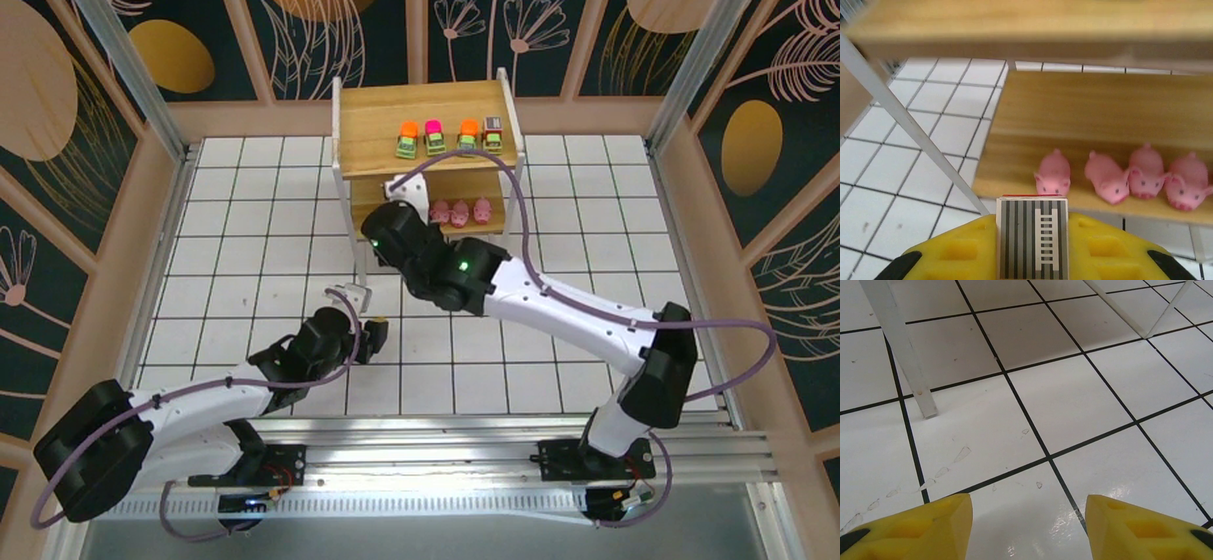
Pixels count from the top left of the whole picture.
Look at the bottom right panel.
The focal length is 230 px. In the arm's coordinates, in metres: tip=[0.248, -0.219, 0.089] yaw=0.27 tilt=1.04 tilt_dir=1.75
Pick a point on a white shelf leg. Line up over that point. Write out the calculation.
White shelf leg: at (904, 350)
Spot straight below the gripper: (1009, 531)
Error right in the image ≈ -0.074 m
Error up in the image ≈ 0.087 m
Image right, in the arm's axes = (cos(yaw), sin(yaw)) = (cos(0.27), sin(0.27)) = (0.964, 0.267)
Image up, in the arm's axes = (-sin(yaw), cos(yaw)) = (-0.267, 0.964)
Move = error right · image right + error up · image up = -0.074 · (0.964, 0.267) + 0.087 · (-0.267, 0.964) = (-0.095, 0.064) m
New position = tip + move = (0.248, -0.219) + (-0.095, 0.064) = (0.153, -0.155) m
Length of the move = √((-0.095)² + 0.064²) = 0.115 m
Lined up already (within 0.02 m)? 0.115 ≥ 0.02, so no
